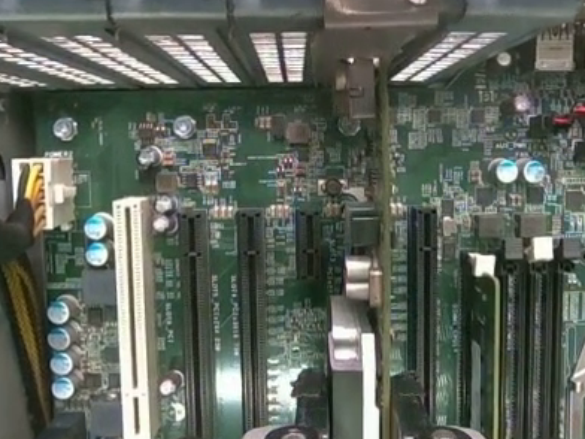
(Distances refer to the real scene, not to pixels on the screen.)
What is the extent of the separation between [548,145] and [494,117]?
0.074ft

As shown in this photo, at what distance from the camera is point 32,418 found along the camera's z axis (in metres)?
0.218

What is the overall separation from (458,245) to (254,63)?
10.6cm

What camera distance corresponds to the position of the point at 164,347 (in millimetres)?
219

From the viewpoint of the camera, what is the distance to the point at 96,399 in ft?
0.723

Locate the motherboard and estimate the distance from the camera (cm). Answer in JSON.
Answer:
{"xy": [221, 176], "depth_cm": 21.3}

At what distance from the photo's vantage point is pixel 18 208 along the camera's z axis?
0.570ft

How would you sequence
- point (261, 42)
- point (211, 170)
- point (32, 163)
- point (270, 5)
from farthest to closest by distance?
point (211, 170), point (32, 163), point (261, 42), point (270, 5)

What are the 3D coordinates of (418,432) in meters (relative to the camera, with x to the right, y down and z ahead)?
(0.025, 0.041, 0.115)

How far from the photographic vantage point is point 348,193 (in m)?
0.212

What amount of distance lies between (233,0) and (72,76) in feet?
0.305

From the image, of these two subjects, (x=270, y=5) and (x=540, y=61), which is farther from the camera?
(x=540, y=61)

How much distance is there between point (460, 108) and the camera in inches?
8.20

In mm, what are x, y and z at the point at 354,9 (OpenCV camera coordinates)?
(11, -36, 99)

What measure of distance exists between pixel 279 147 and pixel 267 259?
0.041 m

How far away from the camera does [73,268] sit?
216 mm

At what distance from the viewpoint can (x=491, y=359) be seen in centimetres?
19.6

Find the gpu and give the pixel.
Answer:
(352, 356)
